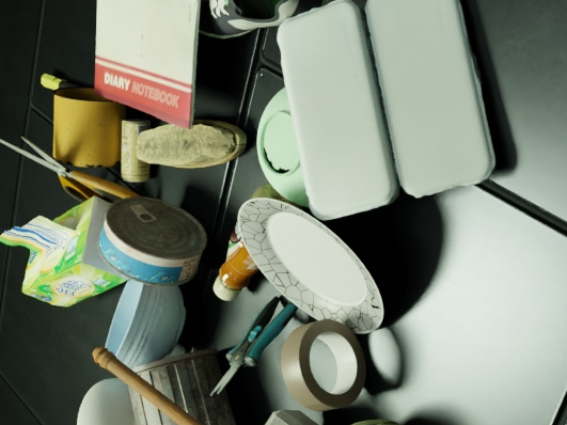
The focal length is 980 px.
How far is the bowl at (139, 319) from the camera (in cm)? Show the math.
Edge pixels: (137, 281), (137, 368)
Actual size across the view ≈ 11.3 cm
Size in pixels = 368 - 281 = 87 px
Depth = focal length * actual size / size in pixels = 980 * 11.3 / 87 = 127.3 cm
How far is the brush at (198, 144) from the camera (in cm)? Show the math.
Edge pixels: (136, 148), (246, 141)
Actual size across the view ≈ 13.7 cm
Size in pixels = sqrt((246 - 136)^2 + (148 - 141)^2) = 110 px
Depth = focal length * actual size / size in pixels = 980 * 13.7 / 110 = 122.1 cm
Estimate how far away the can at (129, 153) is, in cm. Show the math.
Edge pixels: (134, 119), (135, 183)
Actual size across the view ≈ 8.6 cm
Size in pixels = sqrt((135 - 134)^2 + (183 - 119)^2) = 64 px
Depth = focal length * actual size / size in pixels = 980 * 8.6 / 64 = 131.7 cm
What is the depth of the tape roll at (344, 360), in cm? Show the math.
Edge pixels: (323, 319), (323, 411)
Actual size across the view ≈ 9.7 cm
Size in pixels = 411 - 319 = 92 px
Depth = focal length * actual size / size in pixels = 980 * 9.7 / 92 = 103.3 cm
